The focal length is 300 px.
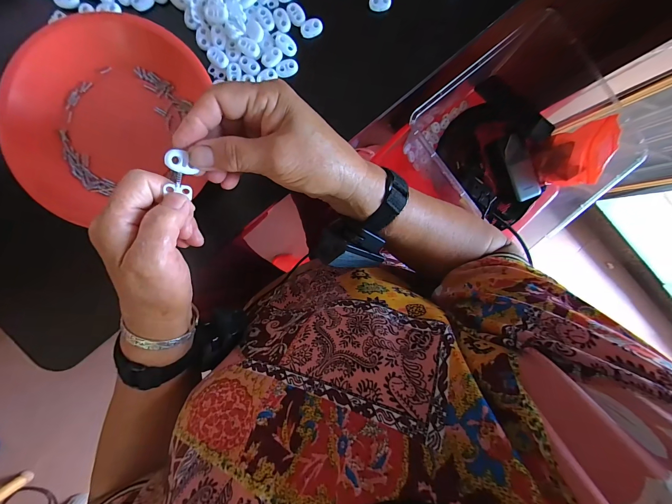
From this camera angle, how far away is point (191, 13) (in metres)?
0.292

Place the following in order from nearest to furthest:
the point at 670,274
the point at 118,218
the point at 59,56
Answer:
1. the point at 118,218
2. the point at 59,56
3. the point at 670,274

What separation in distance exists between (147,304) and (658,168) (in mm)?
1027

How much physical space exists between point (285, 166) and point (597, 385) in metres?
0.219

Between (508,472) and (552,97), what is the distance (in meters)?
0.676

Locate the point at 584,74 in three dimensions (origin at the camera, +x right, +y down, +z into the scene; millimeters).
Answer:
(422, -302, 505)

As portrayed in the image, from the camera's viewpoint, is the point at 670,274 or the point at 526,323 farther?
the point at 670,274

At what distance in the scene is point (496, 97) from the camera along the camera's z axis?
58.8 centimetres

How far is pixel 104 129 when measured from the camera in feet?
1.030

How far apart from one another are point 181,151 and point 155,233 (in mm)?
58

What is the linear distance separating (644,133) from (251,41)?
0.735m

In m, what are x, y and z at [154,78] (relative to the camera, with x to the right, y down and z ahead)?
(-0.184, -0.176, 0.301)

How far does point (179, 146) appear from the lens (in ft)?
0.652

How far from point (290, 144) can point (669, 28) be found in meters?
0.565

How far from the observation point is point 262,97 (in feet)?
0.642

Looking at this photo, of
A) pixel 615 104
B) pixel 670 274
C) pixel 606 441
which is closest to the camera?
pixel 606 441

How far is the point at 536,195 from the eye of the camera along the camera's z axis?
566mm

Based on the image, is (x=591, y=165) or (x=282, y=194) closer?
(x=282, y=194)

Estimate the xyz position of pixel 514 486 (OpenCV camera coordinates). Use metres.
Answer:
(0.080, 0.105, 0.133)

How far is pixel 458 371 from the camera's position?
0.179 metres

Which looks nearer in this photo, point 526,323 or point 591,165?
point 526,323

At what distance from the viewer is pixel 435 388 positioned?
18.4 centimetres

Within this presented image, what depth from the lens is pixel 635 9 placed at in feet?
1.491
